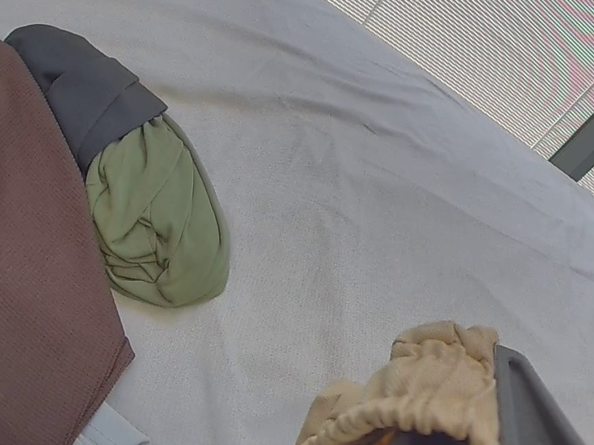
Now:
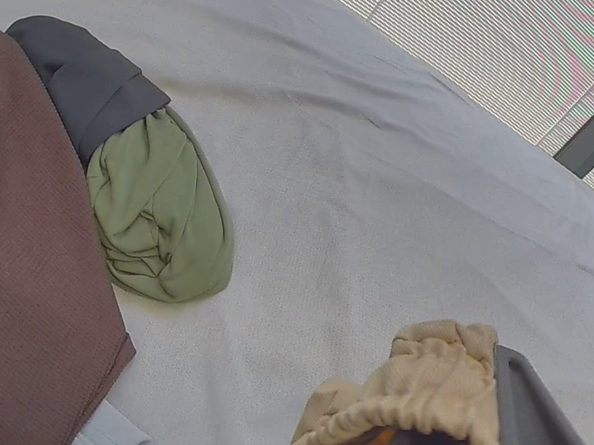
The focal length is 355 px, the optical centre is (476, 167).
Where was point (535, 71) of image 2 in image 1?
[531, 74]
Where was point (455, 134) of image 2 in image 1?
[451, 137]
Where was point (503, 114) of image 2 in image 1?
[499, 117]
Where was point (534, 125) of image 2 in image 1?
[531, 127]
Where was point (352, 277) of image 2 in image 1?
[346, 282]
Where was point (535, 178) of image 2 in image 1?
[530, 181]
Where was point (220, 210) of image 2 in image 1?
[217, 217]
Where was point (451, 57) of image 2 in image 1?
[448, 60]
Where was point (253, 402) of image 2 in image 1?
[249, 404]
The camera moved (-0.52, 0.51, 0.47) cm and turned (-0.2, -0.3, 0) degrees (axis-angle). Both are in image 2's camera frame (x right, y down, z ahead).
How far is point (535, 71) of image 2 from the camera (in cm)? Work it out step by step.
Match in image 1: (531, 74)
Lens distortion: small
With the camera's turn undone = (531, 74) rotated by (0.2, 0.3, 0) degrees = (533, 73)
Disparity in x = 533 - 535 = -2 px, too small to triangulate
Estimated depth ≈ 133.7 cm
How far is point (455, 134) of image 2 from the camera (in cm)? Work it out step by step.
Match in image 1: (451, 137)
Lens distortion: small
With the camera's turn undone = (451, 137) rotated by (0.2, 0.3, 0) degrees = (453, 136)
Disparity in x = 453 - 455 = -2 px, too small to triangulate
Estimated depth ≈ 78.1 cm
